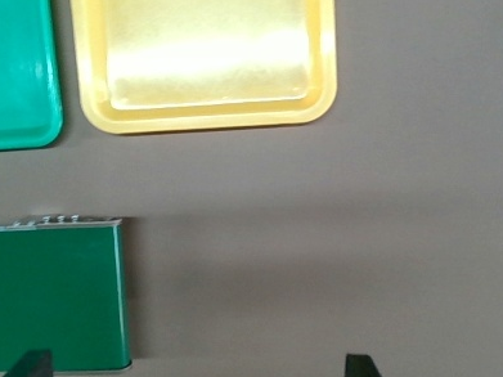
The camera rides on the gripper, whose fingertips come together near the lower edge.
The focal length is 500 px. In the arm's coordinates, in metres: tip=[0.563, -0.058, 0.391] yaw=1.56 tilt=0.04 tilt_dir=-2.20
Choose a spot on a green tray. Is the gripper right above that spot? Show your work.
Green tray: at (8, 291)
Where the gripper would land: (234, 205)
Offset right in the picture ≈ -0.228 m
Offset up in the picture ≈ -0.077 m
Picture right, in the arm's axes = (cos(yaw), sin(yaw)) = (cos(1.56), sin(1.56)) = (0.011, 1.000)
Picture up, in the arm's axes = (-sin(yaw), cos(yaw)) = (-1.000, 0.011)
Move = offset right * picture right + offset up * picture up = -0.228 * (0.011, 1.000) + (-0.077) * (-1.000, 0.011) = (0.074, -0.229) m
New position = tip + move = (0.563, -0.058) + (0.074, -0.229) = (0.637, -0.287) m
Length of the move = sqrt(0.074^2 + (-0.229)^2) = 0.241 m
Lined up (within 0.02 m)? 0.241 >= 0.02, so no
